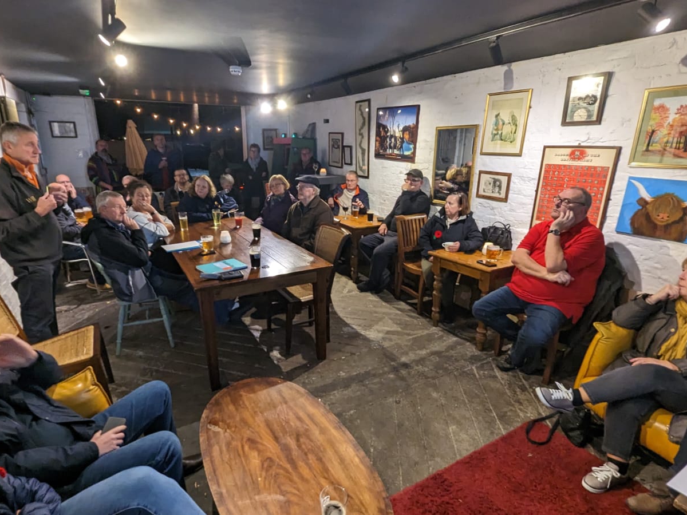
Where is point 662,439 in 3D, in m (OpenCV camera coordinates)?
(1.62, 0.93, 2.00)

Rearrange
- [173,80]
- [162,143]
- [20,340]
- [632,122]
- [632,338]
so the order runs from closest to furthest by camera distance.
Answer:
1. [20,340]
2. [632,338]
3. [632,122]
4. [173,80]
5. [162,143]

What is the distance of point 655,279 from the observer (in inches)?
114

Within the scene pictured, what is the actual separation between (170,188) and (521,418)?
4.82 metres

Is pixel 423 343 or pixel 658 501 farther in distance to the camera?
pixel 423 343

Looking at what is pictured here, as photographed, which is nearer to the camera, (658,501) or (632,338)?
(658,501)

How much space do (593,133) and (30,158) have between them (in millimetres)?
4186

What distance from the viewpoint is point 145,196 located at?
11.2 feet

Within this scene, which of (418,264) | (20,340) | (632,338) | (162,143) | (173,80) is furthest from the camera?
(162,143)

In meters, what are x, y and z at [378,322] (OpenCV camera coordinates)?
(0.33, 0.63, 3.66)

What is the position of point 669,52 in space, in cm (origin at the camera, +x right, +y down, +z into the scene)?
(218, -138, 264)

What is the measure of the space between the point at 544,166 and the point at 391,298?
77.5 inches

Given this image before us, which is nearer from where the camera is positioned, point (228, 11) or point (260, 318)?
point (228, 11)

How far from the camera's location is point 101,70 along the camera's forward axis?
4.39 metres

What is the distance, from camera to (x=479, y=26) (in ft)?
9.39

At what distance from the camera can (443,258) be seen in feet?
11.3

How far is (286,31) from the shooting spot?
9.74 feet

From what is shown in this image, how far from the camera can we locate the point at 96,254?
2.58 meters

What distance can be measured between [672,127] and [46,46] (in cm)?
504

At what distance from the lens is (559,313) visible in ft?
9.01

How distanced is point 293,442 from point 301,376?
120 centimetres

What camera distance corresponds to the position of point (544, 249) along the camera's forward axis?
2947 mm

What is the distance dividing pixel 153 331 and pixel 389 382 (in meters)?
2.16
